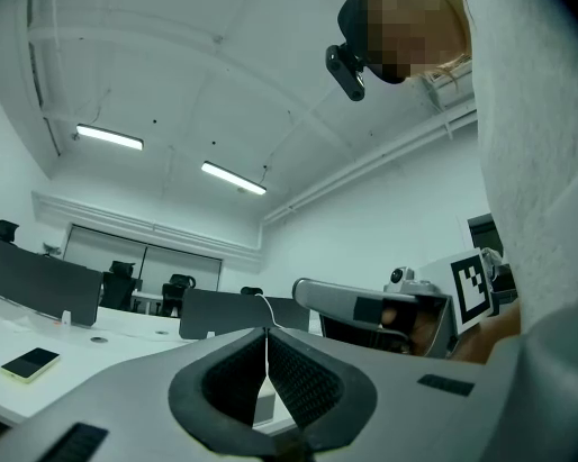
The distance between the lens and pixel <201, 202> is 3.75m.
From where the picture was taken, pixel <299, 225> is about 3.68m away.
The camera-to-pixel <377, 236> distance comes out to 2.36m.
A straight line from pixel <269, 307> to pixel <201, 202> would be 3.65m long.
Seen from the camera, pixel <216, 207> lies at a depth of 3.95m.
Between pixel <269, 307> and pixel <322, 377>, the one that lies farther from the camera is pixel <269, 307>.
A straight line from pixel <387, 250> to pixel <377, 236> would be 0.25m long.
